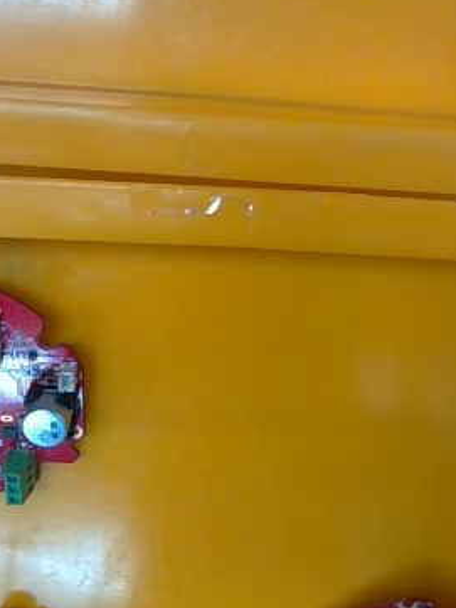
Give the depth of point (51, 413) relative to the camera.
It's roughly 0.221 m from the lens.
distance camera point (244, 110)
Point (244, 110) sits about 0.223 m away.
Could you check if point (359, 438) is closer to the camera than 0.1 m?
Nope
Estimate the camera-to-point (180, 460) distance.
Roughly 0.257 m.
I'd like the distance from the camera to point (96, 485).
The camera is 0.258 m from point (96, 485).
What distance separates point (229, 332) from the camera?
It's about 0.244 m away.
